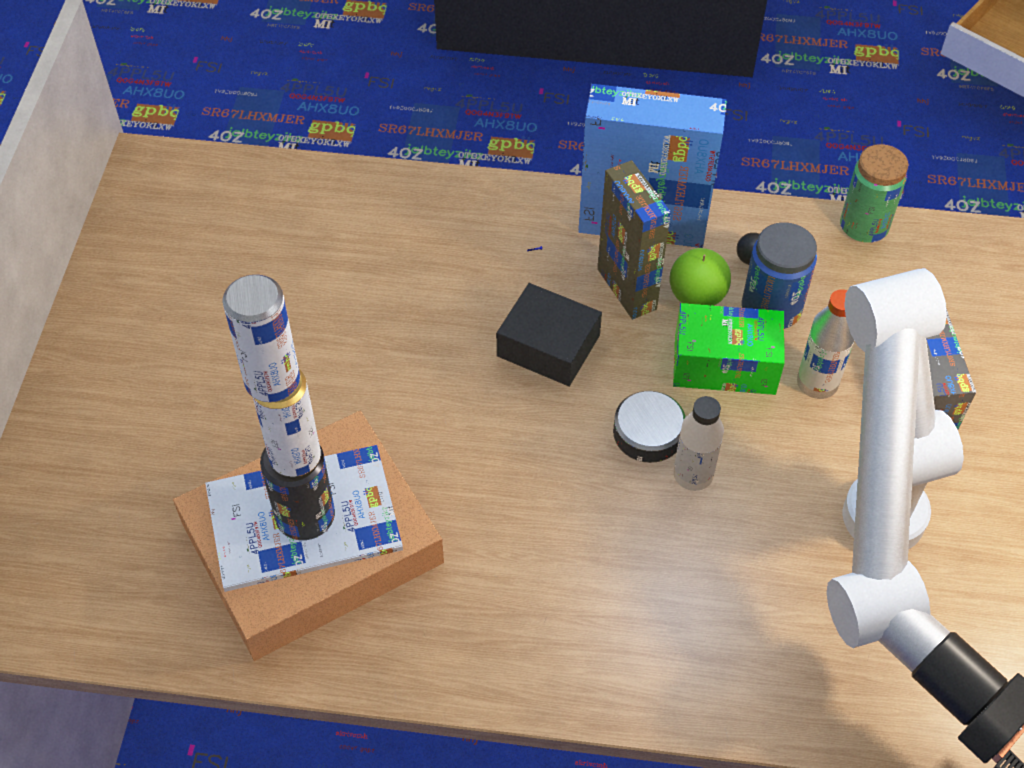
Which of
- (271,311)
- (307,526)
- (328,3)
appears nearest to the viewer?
(271,311)

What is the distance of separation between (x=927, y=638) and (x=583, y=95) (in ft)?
6.385

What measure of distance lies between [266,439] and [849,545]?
678 mm

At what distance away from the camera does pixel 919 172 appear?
118.39 inches

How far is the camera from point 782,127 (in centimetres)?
308.0

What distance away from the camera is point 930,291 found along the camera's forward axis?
1469 millimetres

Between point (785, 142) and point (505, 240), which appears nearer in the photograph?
point (505, 240)

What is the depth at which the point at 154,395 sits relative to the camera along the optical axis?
1757 mm

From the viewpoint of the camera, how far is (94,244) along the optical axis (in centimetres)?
189.2

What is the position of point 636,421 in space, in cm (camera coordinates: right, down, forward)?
(14.7, 4.4, 169.5)

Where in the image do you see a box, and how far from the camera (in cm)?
(729,349), 171.4 cm

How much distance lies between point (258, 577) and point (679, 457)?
19.37 inches

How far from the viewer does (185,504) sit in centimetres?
160.4

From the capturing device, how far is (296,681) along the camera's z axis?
5.075ft

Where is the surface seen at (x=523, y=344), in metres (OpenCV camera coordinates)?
(0.014, -0.048, 1.741)

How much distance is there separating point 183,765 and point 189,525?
0.844 metres

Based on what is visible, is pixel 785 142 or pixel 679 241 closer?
pixel 679 241

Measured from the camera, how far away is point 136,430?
68.03 inches
